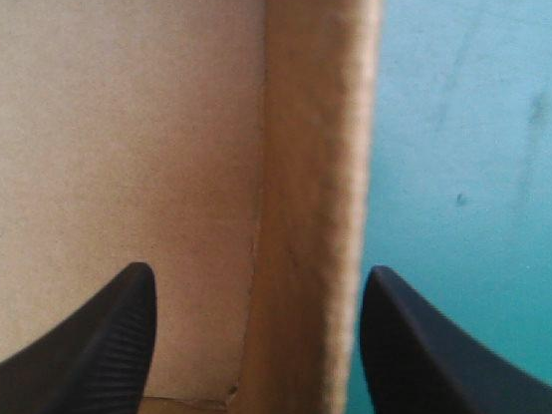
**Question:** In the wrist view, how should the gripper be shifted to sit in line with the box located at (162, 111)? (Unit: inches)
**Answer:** Correction is 1.2 in left and 1.4 in up.

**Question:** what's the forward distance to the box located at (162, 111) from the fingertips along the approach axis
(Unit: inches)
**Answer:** Around 2.0 in to go.

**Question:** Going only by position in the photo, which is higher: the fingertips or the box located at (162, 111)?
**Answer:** In the photo, the box located at (162, 111) appears higher than the fingertips.

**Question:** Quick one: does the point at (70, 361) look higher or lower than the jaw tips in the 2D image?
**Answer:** The point at (70, 361) is lower in the 2D image.

